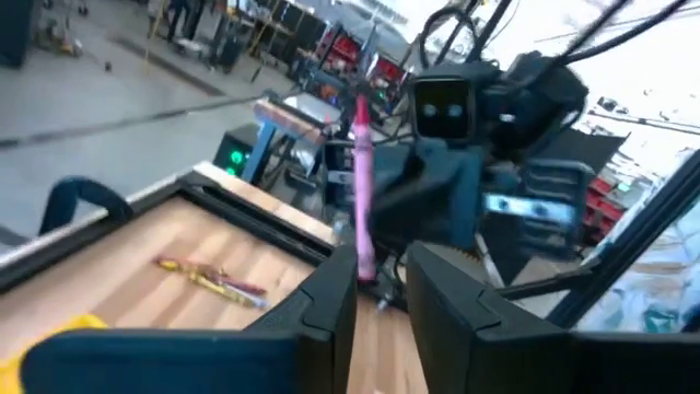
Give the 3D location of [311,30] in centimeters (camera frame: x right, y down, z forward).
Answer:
(-63.6, -262.7, 546.0)

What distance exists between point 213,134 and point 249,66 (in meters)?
2.974

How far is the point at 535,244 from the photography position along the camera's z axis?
21.1 cm

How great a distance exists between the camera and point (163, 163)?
2.491 meters

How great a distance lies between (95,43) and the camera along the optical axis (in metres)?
3.915

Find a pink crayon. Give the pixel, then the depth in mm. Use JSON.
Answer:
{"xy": [361, 185], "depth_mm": 174}

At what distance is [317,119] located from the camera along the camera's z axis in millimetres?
1813

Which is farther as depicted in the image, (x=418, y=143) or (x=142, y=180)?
(x=142, y=180)

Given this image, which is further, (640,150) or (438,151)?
(640,150)

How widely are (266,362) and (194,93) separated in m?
4.717

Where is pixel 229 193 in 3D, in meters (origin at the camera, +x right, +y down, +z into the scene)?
(-0.242, -0.013, 0.696)

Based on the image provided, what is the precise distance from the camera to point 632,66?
11.946 ft

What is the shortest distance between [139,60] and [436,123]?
4976 mm

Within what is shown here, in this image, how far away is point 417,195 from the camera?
0.195 metres

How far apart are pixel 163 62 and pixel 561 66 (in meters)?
5.378

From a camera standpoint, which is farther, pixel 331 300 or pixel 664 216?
pixel 664 216

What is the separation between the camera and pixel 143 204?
1.777 feet

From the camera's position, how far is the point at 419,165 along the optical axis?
0.779ft
